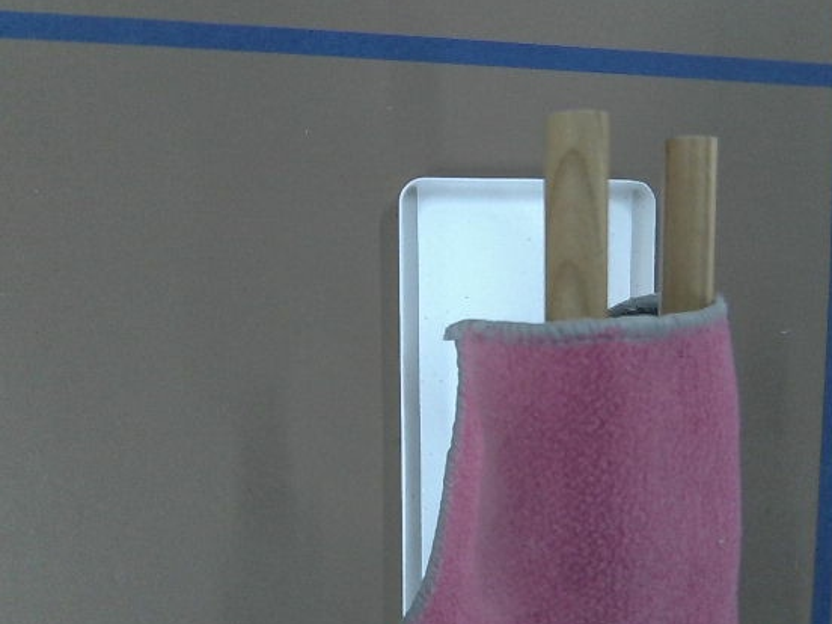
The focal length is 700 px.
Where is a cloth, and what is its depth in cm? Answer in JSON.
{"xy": [588, 544], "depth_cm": 16.4}
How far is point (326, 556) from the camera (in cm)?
29.1
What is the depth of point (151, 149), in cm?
27.0
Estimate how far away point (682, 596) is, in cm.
17.4
